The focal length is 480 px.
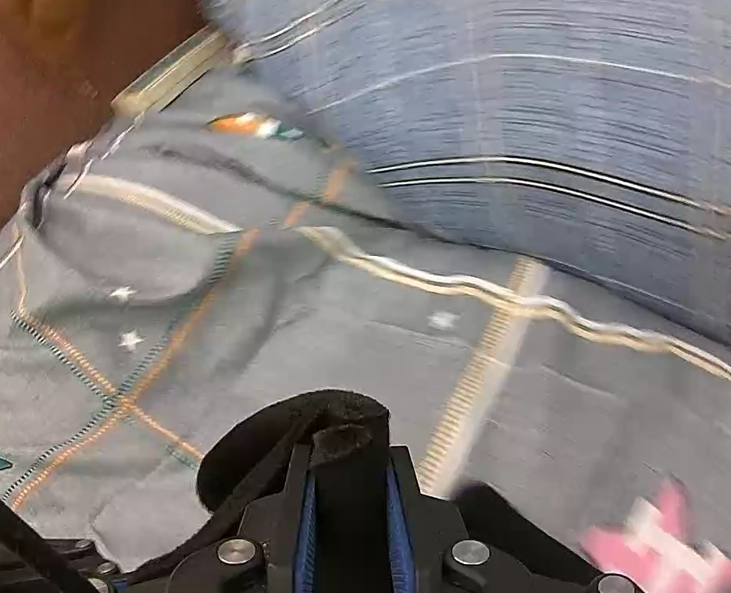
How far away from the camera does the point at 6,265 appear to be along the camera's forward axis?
0.374 metres

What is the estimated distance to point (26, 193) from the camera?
1.274 feet

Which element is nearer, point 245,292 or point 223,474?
point 223,474

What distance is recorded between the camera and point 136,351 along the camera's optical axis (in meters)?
0.340

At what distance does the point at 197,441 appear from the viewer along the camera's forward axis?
33.5 cm

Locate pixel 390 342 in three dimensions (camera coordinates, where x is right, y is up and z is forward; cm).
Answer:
(1.8, -3.3, 33.9)

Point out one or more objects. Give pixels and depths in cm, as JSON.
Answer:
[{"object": "pants", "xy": [289, 427], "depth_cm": 15.1}]

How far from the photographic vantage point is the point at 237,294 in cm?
37.0

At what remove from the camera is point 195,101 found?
44.8cm

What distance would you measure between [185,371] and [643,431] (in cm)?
31.9

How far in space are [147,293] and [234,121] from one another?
18.3 cm

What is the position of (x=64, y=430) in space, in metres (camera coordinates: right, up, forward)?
(-0.232, -0.100, 0.308)

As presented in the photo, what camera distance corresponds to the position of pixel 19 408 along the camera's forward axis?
0.996 ft

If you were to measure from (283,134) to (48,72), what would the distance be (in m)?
0.297

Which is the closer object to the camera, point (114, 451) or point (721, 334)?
point (721, 334)

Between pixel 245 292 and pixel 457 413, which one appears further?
pixel 245 292

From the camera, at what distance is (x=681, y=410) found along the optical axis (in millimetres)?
227

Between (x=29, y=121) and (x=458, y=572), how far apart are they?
0.584 meters
